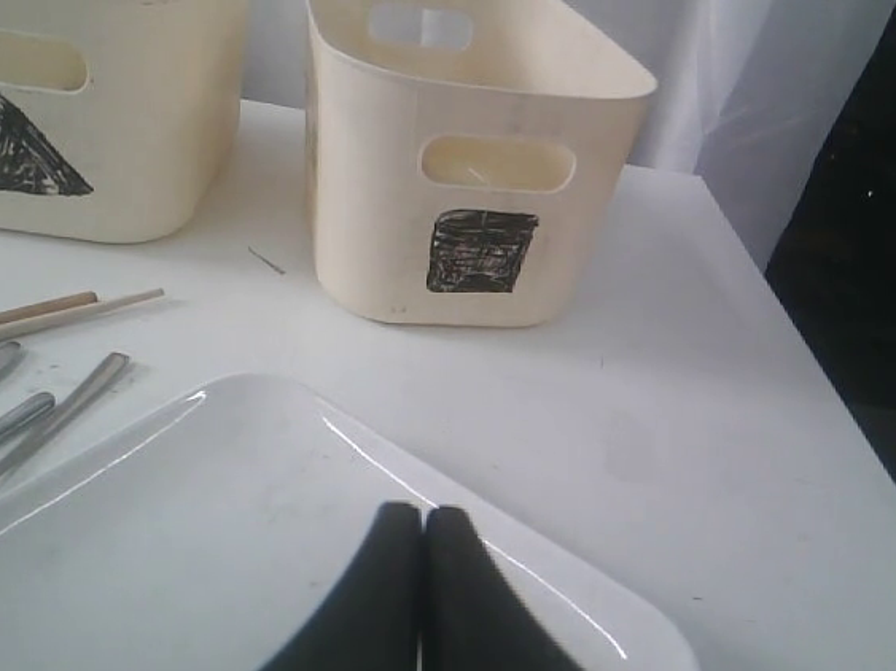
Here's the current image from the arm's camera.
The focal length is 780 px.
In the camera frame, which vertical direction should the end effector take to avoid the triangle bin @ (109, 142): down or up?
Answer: Down.
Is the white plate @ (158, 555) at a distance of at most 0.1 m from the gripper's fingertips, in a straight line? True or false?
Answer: False.
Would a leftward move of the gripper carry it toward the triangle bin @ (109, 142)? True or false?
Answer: True.
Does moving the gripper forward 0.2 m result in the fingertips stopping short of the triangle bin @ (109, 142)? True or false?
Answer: True.
